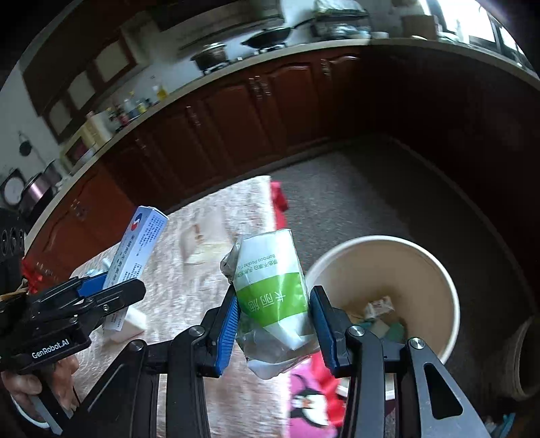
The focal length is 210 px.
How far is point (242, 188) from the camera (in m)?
0.417
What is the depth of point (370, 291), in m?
0.410
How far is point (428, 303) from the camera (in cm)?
28.5
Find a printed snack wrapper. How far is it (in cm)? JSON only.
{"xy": [276, 336], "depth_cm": 9.1}
